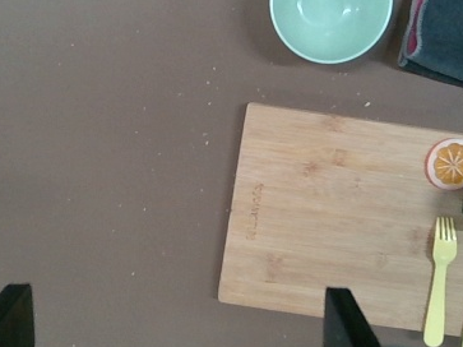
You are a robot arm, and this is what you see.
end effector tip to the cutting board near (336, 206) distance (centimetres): 41.6
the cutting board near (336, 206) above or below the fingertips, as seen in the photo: above
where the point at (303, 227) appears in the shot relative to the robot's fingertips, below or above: above
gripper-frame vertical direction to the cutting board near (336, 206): down
